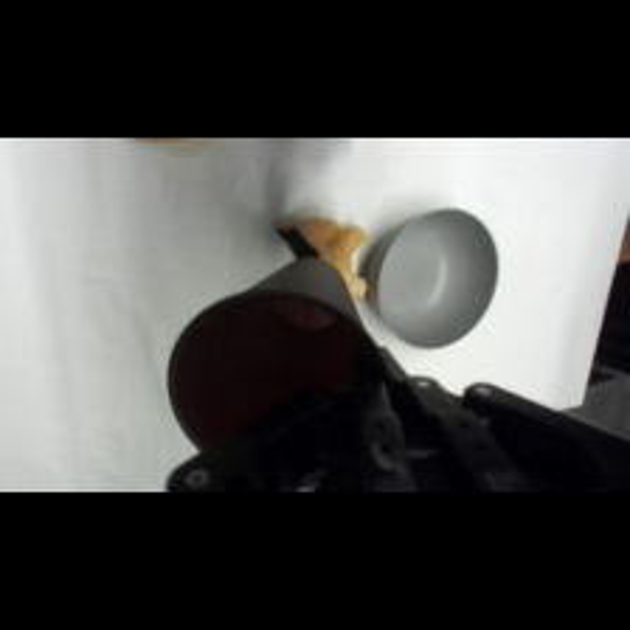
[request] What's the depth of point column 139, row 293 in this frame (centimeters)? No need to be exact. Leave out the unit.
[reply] 36
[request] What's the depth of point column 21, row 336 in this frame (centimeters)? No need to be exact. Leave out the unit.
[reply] 34
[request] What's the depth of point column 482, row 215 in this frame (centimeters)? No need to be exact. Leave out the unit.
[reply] 49
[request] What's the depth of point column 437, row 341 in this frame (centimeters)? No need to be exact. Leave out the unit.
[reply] 46
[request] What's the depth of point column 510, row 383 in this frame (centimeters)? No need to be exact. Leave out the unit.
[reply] 61
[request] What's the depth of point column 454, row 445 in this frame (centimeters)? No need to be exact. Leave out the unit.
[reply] 8
